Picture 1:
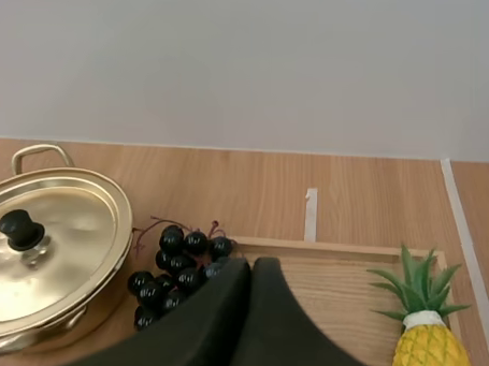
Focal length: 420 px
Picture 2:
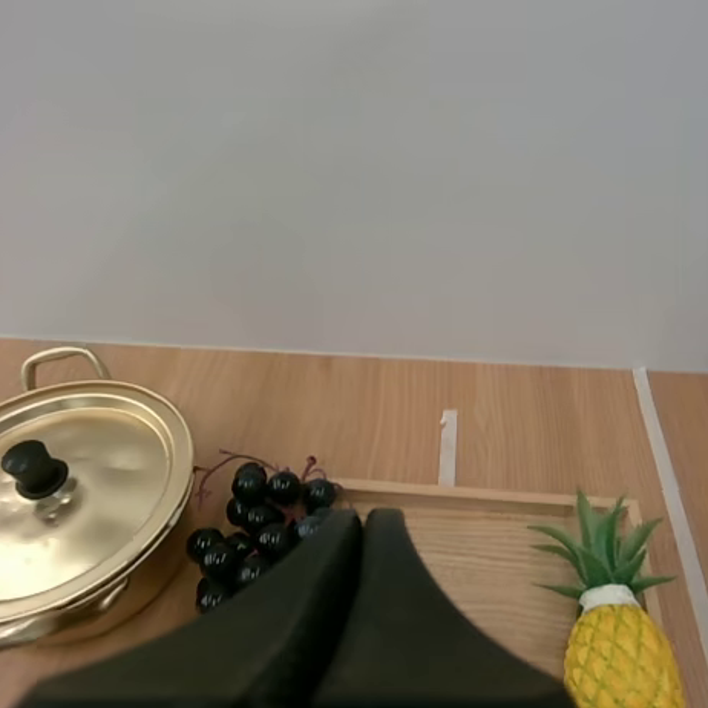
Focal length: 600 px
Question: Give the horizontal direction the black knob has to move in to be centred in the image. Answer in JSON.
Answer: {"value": "right"}

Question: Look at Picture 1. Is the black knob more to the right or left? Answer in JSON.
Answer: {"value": "left"}

